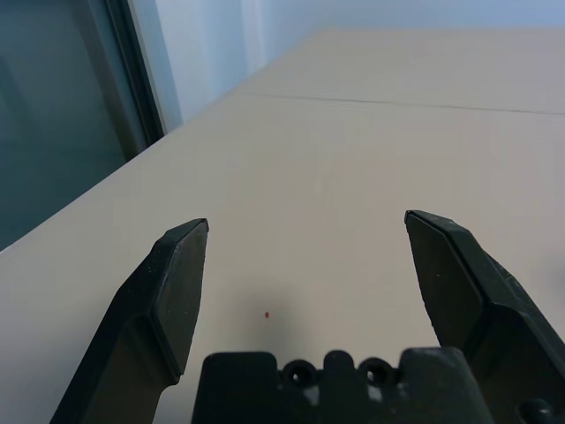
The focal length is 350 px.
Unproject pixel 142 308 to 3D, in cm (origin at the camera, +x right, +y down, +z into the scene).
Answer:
(-3.2, 2.1, 7.8)

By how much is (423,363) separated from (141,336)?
6.0 cm

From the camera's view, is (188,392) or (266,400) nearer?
(266,400)

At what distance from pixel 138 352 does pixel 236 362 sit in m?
0.030

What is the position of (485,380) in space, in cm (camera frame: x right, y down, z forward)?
(4.6, 3.9, 8.0)

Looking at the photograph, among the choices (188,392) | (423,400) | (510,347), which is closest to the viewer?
(423,400)

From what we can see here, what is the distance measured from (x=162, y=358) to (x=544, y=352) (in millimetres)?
81

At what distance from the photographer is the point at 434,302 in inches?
3.99

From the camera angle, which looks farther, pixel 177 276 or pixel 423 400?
pixel 177 276

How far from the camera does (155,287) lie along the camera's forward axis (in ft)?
0.272

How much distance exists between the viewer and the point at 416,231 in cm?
11.7

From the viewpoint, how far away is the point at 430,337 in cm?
19.4

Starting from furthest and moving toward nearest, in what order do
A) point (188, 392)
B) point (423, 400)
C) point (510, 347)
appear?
point (188, 392)
point (510, 347)
point (423, 400)

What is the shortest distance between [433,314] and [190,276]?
7.3 centimetres

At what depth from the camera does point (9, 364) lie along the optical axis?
0.618 ft

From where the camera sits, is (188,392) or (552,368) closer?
(552,368)

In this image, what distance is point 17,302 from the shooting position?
8.85 inches

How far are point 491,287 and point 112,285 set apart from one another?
0.757ft

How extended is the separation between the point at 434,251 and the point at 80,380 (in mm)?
94

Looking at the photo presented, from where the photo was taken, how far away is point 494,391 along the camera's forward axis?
7.7cm

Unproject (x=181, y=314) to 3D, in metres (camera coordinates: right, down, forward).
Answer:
(-0.028, 0.027, 0.094)

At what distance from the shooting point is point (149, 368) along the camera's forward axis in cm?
8.2

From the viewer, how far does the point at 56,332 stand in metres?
0.205
